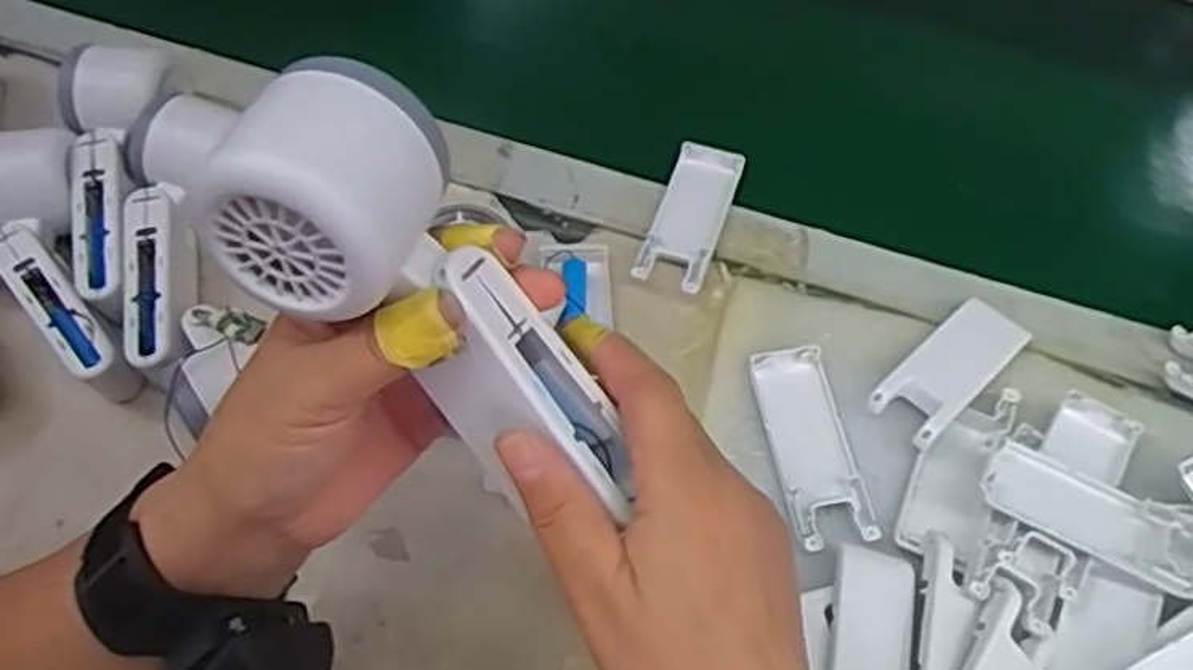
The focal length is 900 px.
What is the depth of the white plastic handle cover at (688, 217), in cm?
53.5
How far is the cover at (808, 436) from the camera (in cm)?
46.5
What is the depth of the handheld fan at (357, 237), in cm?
26.6
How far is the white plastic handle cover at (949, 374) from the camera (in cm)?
48.4
